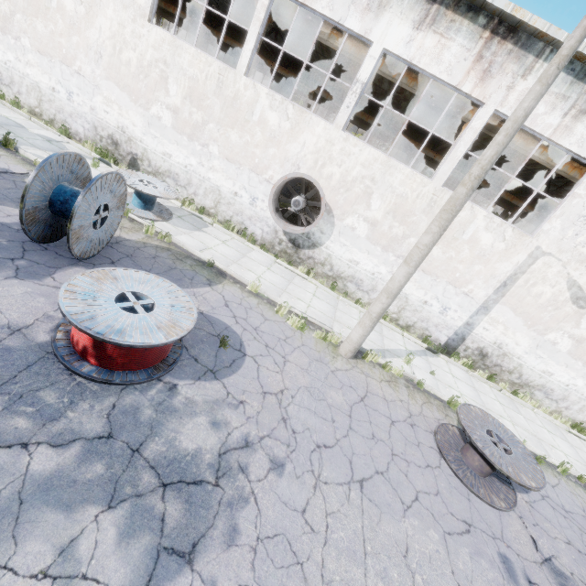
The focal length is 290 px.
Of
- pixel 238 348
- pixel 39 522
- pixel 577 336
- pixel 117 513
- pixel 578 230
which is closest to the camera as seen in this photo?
pixel 39 522

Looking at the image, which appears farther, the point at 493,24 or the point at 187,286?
the point at 493,24

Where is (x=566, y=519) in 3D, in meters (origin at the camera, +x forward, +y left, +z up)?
(7.06, -6.58, -5.46)

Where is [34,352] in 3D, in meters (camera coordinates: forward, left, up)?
(4.42, 3.90, -0.89)

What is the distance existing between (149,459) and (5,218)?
656cm

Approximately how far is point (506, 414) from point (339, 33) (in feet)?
52.5

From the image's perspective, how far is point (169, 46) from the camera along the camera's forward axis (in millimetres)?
10875

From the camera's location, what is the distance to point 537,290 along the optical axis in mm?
10898

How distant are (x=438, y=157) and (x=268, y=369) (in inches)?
942

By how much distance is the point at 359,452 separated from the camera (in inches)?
227

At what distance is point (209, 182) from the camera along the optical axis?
40.4ft

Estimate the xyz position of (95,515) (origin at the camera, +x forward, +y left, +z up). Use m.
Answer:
(3.25, 2.19, -2.47)

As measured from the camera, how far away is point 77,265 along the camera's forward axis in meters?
6.43

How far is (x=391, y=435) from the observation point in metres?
6.62

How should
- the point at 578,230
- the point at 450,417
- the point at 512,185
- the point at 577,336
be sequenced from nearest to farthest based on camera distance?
the point at 450,417 < the point at 578,230 < the point at 577,336 < the point at 512,185

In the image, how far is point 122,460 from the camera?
3801 mm

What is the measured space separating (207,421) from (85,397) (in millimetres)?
1791

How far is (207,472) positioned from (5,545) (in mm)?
2047

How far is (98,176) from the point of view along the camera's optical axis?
5.75m

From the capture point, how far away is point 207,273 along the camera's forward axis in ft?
28.8

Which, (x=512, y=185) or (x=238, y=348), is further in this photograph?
(x=512, y=185)

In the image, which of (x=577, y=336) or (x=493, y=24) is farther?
(x=577, y=336)

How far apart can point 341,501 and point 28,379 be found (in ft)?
16.4
